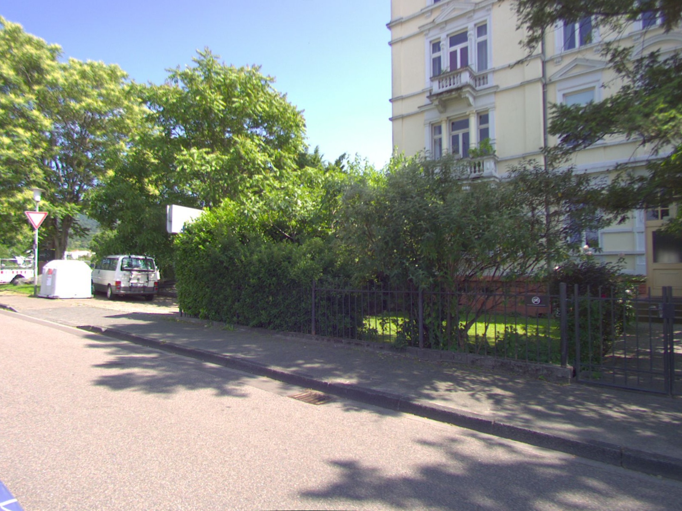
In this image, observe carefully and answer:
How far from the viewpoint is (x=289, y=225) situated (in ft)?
43.2

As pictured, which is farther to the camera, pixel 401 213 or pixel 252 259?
pixel 252 259

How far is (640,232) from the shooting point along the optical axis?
1505cm

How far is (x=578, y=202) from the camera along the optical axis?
6.44 m

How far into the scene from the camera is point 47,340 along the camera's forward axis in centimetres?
848

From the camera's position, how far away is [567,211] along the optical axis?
8.06 metres

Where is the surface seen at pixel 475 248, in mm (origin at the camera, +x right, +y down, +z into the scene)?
(2175, -113, 7090)

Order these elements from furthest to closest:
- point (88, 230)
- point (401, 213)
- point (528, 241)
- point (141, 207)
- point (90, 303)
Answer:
point (88, 230)
point (141, 207)
point (90, 303)
point (401, 213)
point (528, 241)

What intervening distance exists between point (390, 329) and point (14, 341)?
9669 millimetres

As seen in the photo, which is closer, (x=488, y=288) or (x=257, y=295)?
(x=488, y=288)

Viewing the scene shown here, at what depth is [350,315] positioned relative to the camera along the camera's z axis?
8.69 metres

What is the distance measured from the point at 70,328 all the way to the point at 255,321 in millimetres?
4866

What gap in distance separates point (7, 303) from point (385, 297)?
15.7 meters

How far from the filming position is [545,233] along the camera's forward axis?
20.1ft

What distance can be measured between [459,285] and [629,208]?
331 centimetres

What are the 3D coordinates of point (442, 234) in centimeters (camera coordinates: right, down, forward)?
(151, -31, 648)

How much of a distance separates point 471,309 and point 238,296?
521cm

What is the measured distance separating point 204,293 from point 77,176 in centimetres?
2002

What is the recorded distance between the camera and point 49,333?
9110 mm

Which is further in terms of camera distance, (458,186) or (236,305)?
(236,305)

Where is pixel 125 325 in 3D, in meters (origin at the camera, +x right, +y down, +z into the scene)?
(-5.34, 1.68, 10.17)

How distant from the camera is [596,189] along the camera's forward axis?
6.32 metres

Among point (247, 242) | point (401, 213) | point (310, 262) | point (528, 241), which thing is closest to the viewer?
point (528, 241)
